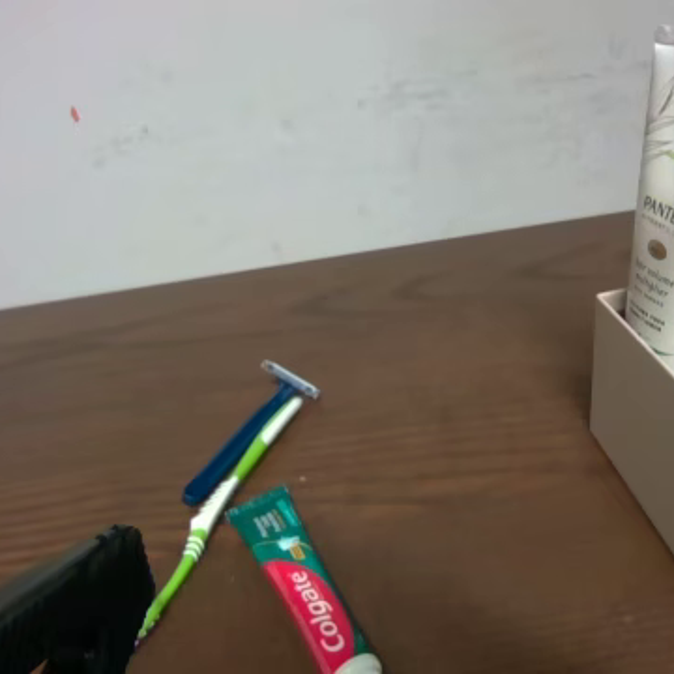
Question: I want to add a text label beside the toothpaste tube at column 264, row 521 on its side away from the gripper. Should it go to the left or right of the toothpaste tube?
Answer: left

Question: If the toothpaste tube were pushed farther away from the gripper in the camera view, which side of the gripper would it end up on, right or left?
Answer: left

